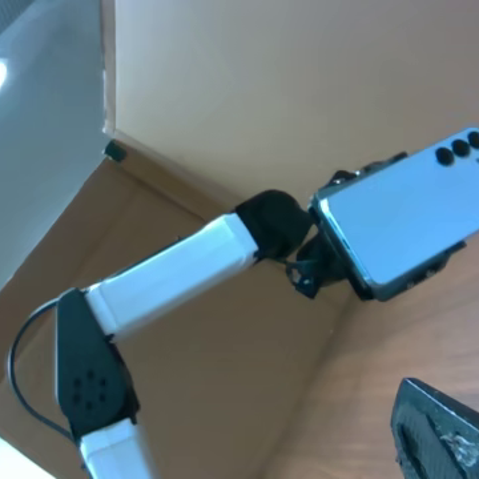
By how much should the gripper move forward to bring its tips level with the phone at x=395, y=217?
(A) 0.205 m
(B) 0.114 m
(A) 0.205 m
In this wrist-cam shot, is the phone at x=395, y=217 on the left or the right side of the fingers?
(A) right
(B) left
(A) right
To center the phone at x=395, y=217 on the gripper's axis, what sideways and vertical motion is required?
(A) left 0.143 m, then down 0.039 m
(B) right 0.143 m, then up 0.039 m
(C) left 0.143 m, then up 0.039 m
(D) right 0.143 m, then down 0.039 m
(D) right 0.143 m, then down 0.039 m
